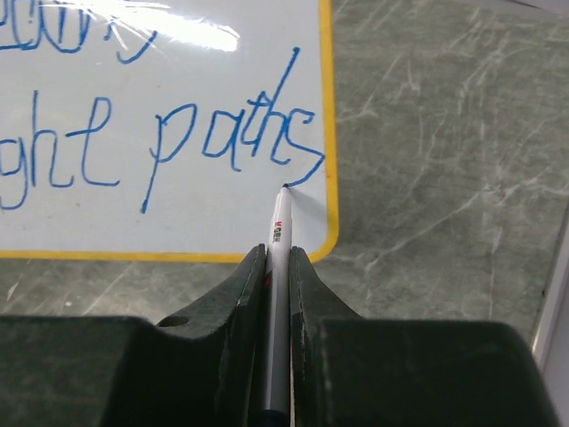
Operator: Which is farther out, point (506, 275) or point (77, 300)?
Robot: Point (77, 300)
Operator: Camera-to-point (144, 63) range?
Robot: 0.192 metres
Operator: Verify: point (281, 173) has smaller depth from the camera than point (23, 332). Write 1 for yes and 0 for no.
Robot: 0
Operator: depth from camera for point (170, 22)
Robot: 0.184 metres
Operator: What's the distance between point (506, 275) and point (144, 63)?
Robot: 0.407 metres
Operator: Estimate the camera's range to point (534, 12).
Robot: 0.459 metres
Operator: Distance between point (534, 12) and point (77, 300) please
Robot: 0.704 metres
